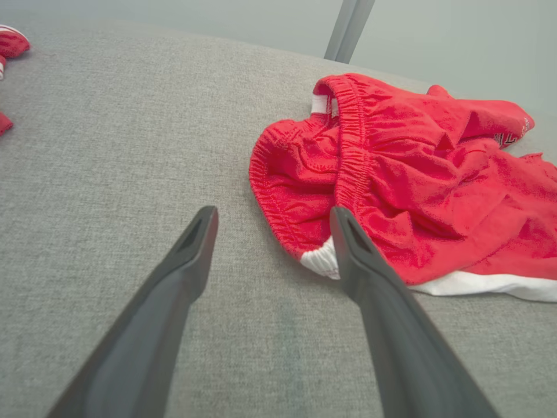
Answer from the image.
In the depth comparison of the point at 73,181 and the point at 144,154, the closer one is the point at 73,181.
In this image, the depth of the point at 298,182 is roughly 7 inches.
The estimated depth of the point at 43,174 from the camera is 6 inches.
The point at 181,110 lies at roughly 8 inches from the camera.
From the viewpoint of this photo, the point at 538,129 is 16 inches away.
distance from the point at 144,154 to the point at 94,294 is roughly 4 inches
